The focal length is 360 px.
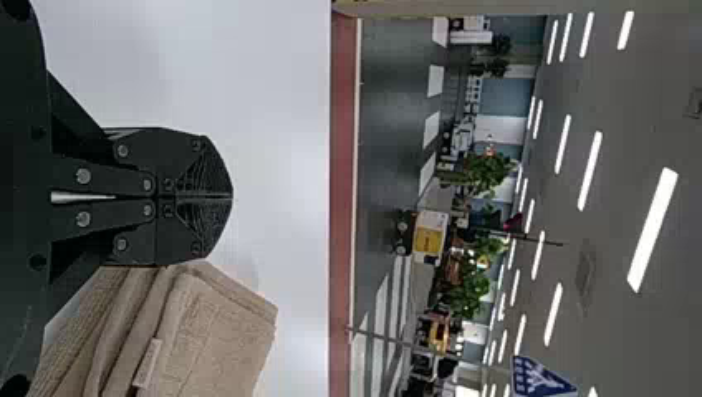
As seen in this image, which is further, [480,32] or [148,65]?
[480,32]

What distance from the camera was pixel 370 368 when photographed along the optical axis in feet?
15.91

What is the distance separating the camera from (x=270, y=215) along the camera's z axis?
0.41 metres

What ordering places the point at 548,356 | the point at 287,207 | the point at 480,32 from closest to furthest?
1. the point at 287,207
2. the point at 548,356
3. the point at 480,32

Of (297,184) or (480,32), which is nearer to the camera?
(297,184)

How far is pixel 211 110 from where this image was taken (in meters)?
0.30

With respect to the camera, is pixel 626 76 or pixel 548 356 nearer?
pixel 626 76

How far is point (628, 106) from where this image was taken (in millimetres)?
4496

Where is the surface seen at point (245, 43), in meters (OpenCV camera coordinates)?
(-0.096, -0.140, 0.325)

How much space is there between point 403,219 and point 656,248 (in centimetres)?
308.2

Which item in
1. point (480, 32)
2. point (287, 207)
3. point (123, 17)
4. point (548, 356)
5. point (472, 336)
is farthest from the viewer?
point (472, 336)

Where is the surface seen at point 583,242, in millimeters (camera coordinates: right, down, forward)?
(3537, 691, 5413)

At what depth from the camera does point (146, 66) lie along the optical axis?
9.30 inches

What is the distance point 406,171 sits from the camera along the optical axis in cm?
539.9

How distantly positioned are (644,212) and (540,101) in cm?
904.9

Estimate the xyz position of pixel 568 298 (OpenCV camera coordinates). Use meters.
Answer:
(3.507, 1.641, 5.735)

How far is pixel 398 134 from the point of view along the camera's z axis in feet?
15.16

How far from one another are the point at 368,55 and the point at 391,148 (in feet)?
4.66

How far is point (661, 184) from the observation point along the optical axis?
131.18 inches

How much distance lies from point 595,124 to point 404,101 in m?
3.35

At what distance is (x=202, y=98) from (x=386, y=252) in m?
4.68

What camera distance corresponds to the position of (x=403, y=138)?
493.0cm

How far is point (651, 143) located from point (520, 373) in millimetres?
2775
